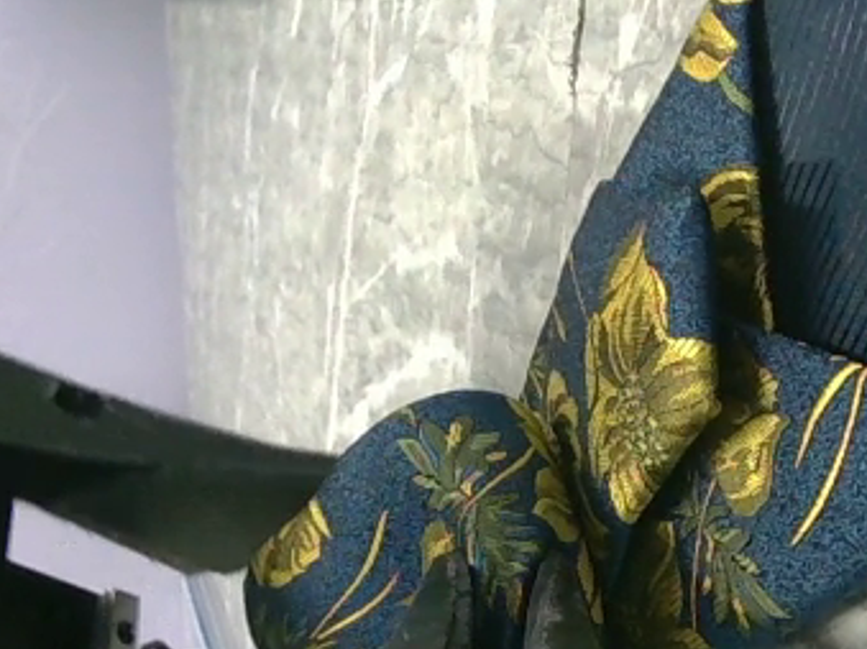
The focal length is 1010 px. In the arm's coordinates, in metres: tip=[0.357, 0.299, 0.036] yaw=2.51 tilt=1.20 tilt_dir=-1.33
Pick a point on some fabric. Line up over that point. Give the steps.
Fabric: at (860, 305)
Spot straight below the gripper: (658, 554)
Offset right in the image ≈ 0.047 m
Offset up in the image ≈ 0.043 m
Image right, in the arm's axes = (cos(yaw), sin(yaw)) = (cos(2.51), sin(2.51)) = (-0.807, 0.590)
Image up, in the arm's axes = (-sin(yaw), cos(yaw)) = (-0.590, -0.807)
Move = offset right × image right + offset up × image up = 0.047 × (-0.807, 0.590) + 0.043 × (-0.590, -0.807) = (-0.063, -0.007) m
Goal = tip + move = (0.357, 0.299) + (-0.063, -0.007) = (0.294, 0.292) m
Length of the move = √((-0.063)² + (-0.007)²) = 0.063 m
Already lined up (within 0.02 m)? 0.063 ≥ 0.02, so no
